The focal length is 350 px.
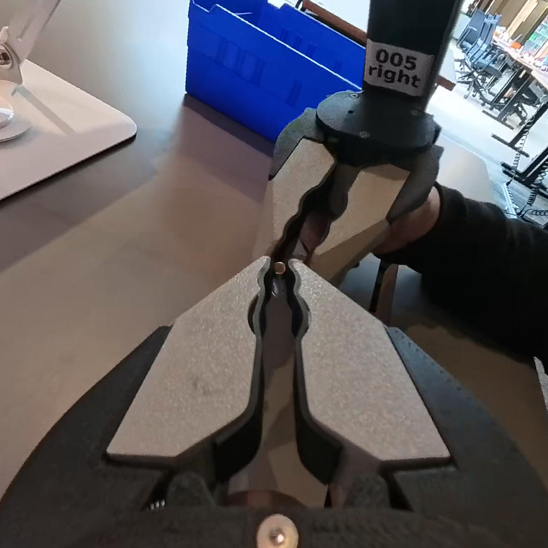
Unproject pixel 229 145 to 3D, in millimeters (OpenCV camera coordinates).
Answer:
(-50, -143, 410)

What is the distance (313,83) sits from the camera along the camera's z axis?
0.387m

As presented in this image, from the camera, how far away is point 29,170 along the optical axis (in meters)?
0.268

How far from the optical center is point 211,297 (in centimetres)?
10.7

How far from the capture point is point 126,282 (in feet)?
0.769

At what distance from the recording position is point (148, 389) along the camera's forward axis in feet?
0.251

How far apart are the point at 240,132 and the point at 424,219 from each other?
262 mm

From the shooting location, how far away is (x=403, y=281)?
0.353m

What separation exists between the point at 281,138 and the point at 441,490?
7.70 inches

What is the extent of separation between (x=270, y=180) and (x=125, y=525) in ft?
0.553

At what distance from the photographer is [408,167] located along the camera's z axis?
0.198 metres

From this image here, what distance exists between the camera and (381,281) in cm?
34.6

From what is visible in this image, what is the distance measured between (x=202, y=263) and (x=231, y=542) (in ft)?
0.766

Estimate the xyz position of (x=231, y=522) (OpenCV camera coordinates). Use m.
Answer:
(-0.006, 0.037, 0.049)

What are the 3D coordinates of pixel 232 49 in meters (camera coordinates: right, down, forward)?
(-0.044, -0.242, 0.400)

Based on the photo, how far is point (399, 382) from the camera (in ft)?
0.253
